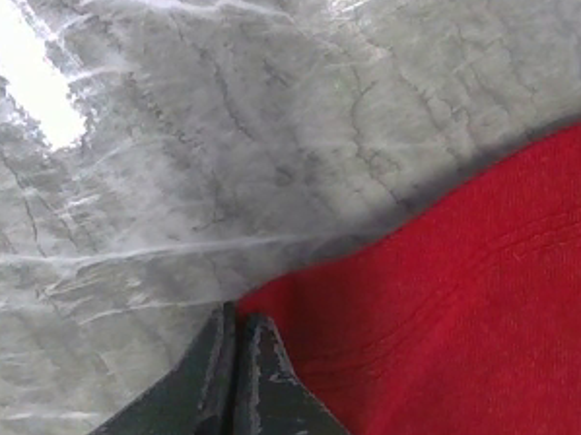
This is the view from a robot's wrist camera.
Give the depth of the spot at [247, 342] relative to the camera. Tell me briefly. 0.125 meters, roughly.
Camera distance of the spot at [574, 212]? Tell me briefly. Looks like 0.149 meters.
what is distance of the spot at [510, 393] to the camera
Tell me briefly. Looks like 0.160 meters.
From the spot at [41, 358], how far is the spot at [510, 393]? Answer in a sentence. They're about 0.097 meters apart.
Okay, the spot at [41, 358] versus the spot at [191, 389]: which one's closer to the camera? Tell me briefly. The spot at [191, 389], by the look of it.
